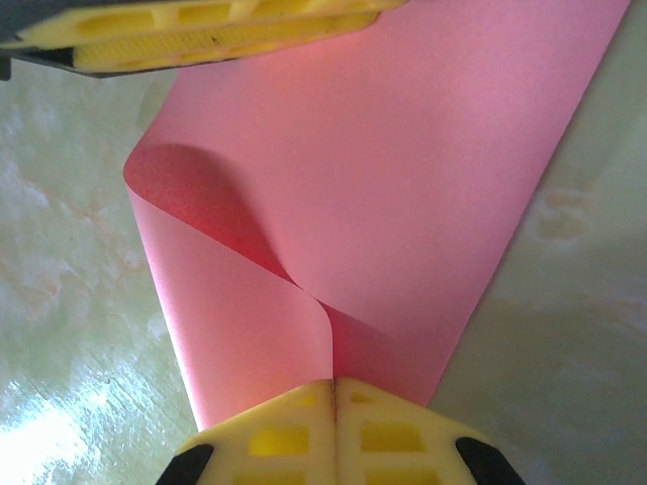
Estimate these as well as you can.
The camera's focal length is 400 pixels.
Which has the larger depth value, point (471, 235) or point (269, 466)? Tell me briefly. Comparing point (269, 466) and point (471, 235), the more distant object is point (471, 235).
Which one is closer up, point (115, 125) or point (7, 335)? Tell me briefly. Depth-wise, of point (115, 125) and point (7, 335), the nearer is point (115, 125).
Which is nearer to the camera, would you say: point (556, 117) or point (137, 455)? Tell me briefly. Comparing how far point (556, 117) and point (137, 455) are from the camera, the nearer is point (556, 117).
